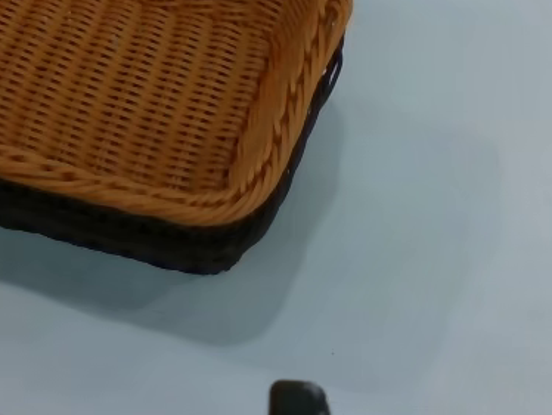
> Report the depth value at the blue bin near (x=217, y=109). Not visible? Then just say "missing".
missing
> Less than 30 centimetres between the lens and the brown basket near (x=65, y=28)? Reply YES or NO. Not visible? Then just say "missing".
NO
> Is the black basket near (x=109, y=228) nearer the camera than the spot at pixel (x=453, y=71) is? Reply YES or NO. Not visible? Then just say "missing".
YES
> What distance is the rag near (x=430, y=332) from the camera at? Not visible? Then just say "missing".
missing
